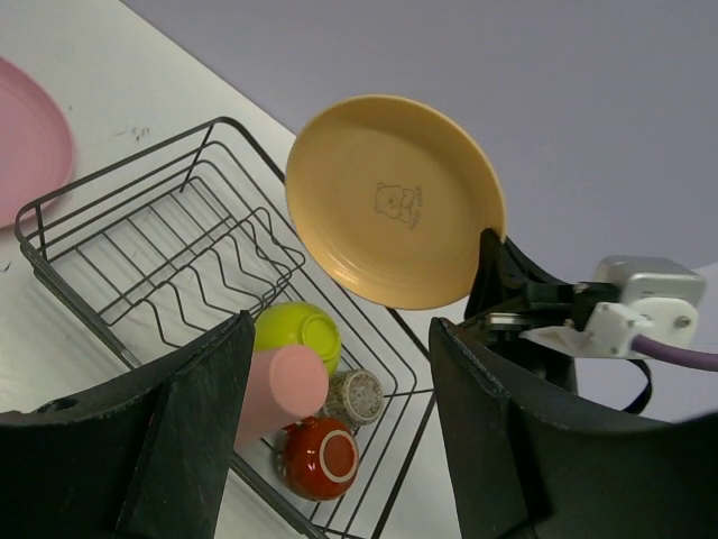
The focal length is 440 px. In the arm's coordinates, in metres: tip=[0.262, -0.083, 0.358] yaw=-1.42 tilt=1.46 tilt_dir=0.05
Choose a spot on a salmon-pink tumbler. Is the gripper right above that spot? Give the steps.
Salmon-pink tumbler: pixel (287, 384)
Going straight down, the gripper lands at: (71, 442)
Offset right in the image ≈ 0.107 m
Offset up in the image ≈ 0.040 m
Image right, in the arm's axes = (cos(yaw), sin(yaw)) = (cos(-1.42), sin(-1.42)) = (0.150, -0.989)
Image up, in the arm's axes = (-sin(yaw), cos(yaw)) = (0.989, 0.150)
Move = offset right × image right + offset up × image up = 0.107 × (0.150, -0.989) + 0.040 × (0.989, 0.150) = (0.056, -0.100) m
Goal = tip + move = (0.262, -0.083) + (0.056, -0.100) = (0.318, -0.183) m
Distance to move = √(0.056² + (-0.100)²) = 0.115 m
Lined up (within 0.02 m)? 0.115 ≥ 0.02, so no
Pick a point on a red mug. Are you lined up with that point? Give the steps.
Red mug: pixel (320, 454)
Going straight down, the gripper lands at: (71, 442)
Offset right in the image ≈ 0.199 m
Offset up in the image ≈ 0.005 m (measured parallel to the ground, though from here the point appears below the landing spot)
Image right, in the arm's axes = (cos(yaw), sin(yaw)) = (cos(-1.42), sin(-1.42)) = (0.150, -0.989)
Image up, in the arm's axes = (-sin(yaw), cos(yaw)) = (0.989, 0.150)
Move = offset right × image right + offset up × image up = 0.199 × (0.150, -0.989) + 0.005 × (0.989, 0.150) = (0.035, -0.196) m
Goal = tip + move = (0.262, -0.083) + (0.035, -0.196) = (0.297, -0.279) m
Distance to move = √(0.035² + (-0.196)²) = 0.199 m
Lined up (within 0.02 m)? 0.199 ≥ 0.02, so no
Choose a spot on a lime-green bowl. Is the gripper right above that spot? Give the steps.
Lime-green bowl: pixel (293, 322)
Going straight down, the gripper lands at: (71, 442)
Offset right in the image ≈ 0.158 m
Offset up in the image ≈ 0.136 m
Image right, in the arm's axes = (cos(yaw), sin(yaw)) = (cos(-1.42), sin(-1.42)) = (0.150, -0.989)
Image up, in the arm's axes = (-sin(yaw), cos(yaw)) = (0.989, 0.150)
Move = offset right × image right + offset up × image up = 0.158 × (0.150, -0.989) + 0.136 × (0.989, 0.150) = (0.158, -0.136) m
Goal = tip + move = (0.262, -0.083) + (0.158, -0.136) = (0.420, -0.219) m
Distance to move = √(0.158² + (-0.136)²) = 0.208 m
Lined up (within 0.02 m)? 0.208 ≥ 0.02, so no
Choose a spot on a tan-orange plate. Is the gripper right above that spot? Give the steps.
Tan-orange plate: pixel (395, 195)
Going straight down, the gripper lands at: (71, 442)
Offset right in the image ≈ 0.136 m
Offset up in the image ≈ 0.194 m
Image right, in the arm's axes = (cos(yaw), sin(yaw)) = (cos(-1.42), sin(-1.42)) = (0.150, -0.989)
Image up, in the arm's axes = (-sin(yaw), cos(yaw)) = (0.989, 0.150)
Move = offset right × image right + offset up × image up = 0.136 × (0.150, -0.989) + 0.194 × (0.989, 0.150) = (0.212, -0.105) m
Goal = tip + move = (0.262, -0.083) + (0.212, -0.105) = (0.474, -0.188) m
Distance to move = √(0.212² + (-0.105)²) = 0.237 m
Lined up (within 0.02 m)? 0.237 ≥ 0.02, so no
